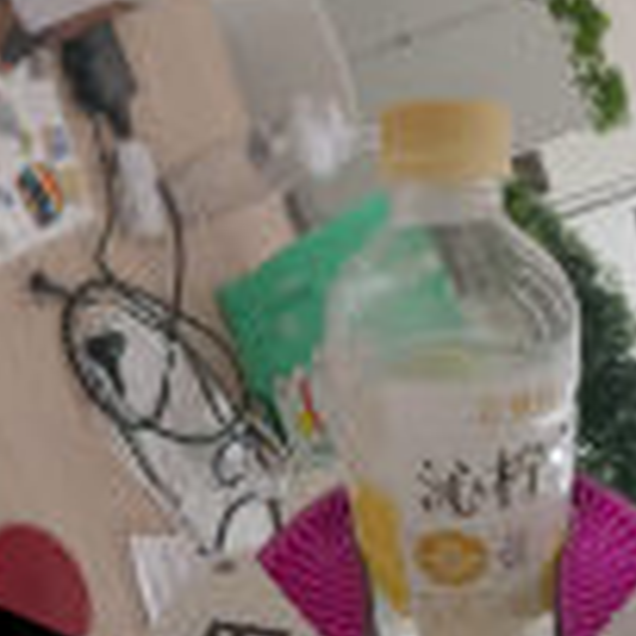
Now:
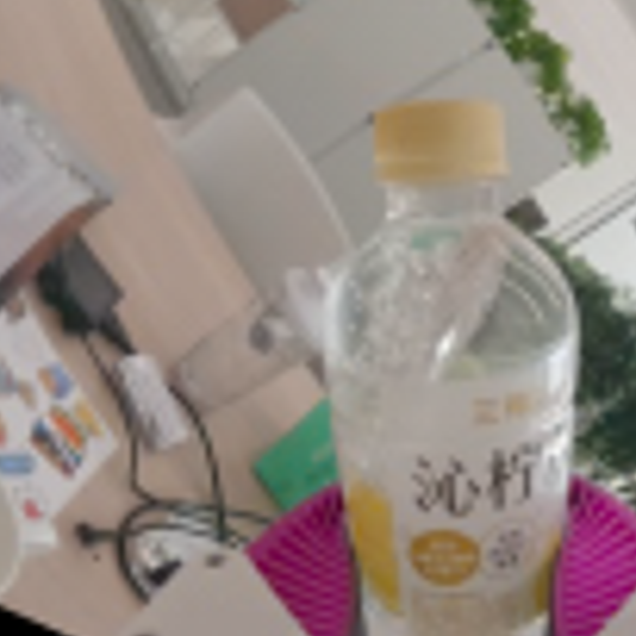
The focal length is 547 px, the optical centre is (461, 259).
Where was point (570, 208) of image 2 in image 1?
[576, 181]
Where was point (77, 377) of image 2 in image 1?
[75, 145]
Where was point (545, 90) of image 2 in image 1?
[578, 52]
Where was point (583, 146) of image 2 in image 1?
[602, 114]
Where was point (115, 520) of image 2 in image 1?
[72, 283]
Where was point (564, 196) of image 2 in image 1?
[572, 162]
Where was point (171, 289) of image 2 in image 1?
[181, 111]
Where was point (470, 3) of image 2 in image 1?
out of view
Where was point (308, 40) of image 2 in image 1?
out of view
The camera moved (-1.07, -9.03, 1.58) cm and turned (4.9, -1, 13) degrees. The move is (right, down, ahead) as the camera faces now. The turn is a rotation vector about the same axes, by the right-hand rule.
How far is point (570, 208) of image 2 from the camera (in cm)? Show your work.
Match in image 1: (576, 181)
Lens distortion: small
Corrected for the turn = (576, 181) rotated by (-4.9, 1, -13) degrees = (570, 203)
Disparity in y = 203 - 208 = -5 px, too small to triangulate
Estimated depth ≈ 715.5 cm
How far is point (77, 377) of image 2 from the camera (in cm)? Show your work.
Match in image 1: (75, 145)
Lens distortion: too large to triangulate
Estimated depth ≈ 37.8 cm
